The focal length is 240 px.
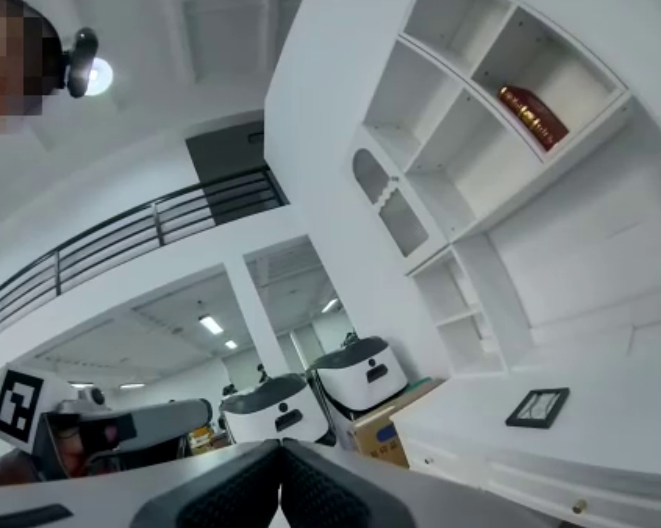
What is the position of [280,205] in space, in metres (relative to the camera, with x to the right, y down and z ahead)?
(-0.630, -0.779, 3.100)

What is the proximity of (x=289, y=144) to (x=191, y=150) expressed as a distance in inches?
87.66

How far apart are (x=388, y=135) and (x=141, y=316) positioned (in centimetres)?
355.2

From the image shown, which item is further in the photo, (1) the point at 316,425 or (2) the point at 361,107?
(2) the point at 361,107

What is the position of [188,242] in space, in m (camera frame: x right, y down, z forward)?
(-1.536, -0.294, 2.356)

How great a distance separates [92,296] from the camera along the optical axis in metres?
1.852

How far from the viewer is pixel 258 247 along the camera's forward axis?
2.513 meters

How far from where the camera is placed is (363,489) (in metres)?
0.053

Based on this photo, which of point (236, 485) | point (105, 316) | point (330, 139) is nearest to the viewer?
point (236, 485)

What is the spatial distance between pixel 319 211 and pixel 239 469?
2.304m

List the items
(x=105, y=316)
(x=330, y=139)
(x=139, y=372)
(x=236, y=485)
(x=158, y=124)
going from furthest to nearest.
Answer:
(x=139, y=372)
(x=158, y=124)
(x=105, y=316)
(x=330, y=139)
(x=236, y=485)

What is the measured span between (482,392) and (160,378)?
701.1 cm

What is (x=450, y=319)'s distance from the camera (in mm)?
941

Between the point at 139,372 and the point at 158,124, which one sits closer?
the point at 158,124

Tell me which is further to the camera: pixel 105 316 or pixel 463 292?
pixel 105 316

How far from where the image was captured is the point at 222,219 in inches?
113.33

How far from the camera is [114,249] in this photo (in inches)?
92.49

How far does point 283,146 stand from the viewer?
251.7 centimetres

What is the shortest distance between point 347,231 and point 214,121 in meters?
3.373

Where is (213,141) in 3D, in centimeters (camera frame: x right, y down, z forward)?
(-185.0, -215.8, 363.6)

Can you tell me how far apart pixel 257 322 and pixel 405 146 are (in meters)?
1.895

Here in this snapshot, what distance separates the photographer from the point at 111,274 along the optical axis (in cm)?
201.1

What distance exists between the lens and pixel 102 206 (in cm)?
262.7
